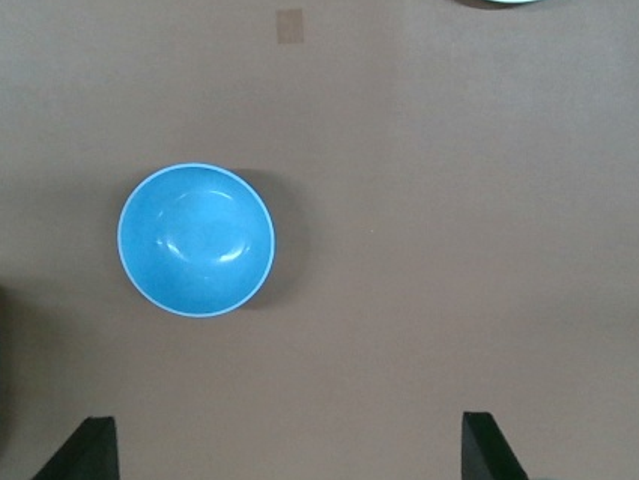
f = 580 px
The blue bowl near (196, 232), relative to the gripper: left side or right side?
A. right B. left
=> B. left
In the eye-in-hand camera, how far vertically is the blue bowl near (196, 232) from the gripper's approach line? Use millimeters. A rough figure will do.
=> 3 millimetres up
